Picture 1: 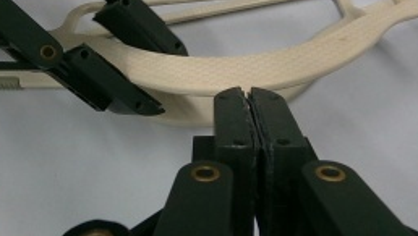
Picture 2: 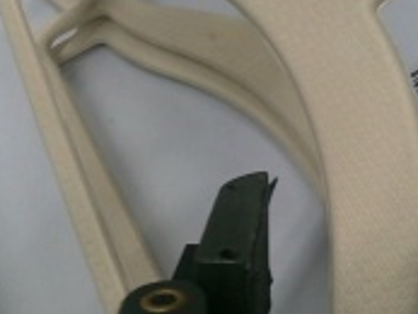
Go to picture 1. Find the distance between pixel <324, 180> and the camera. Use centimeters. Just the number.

6.6

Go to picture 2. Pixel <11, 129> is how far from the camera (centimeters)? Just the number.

16.6

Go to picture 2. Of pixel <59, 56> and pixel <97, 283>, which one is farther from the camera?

pixel <59, 56>

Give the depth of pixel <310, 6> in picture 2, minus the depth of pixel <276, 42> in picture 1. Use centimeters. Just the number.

-8.1

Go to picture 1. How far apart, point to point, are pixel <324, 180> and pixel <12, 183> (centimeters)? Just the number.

14.4

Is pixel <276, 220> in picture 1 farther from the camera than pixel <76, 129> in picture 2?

no

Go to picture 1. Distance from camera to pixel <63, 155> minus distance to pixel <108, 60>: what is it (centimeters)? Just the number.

4.2

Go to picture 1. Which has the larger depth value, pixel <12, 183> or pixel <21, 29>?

pixel <12, 183>

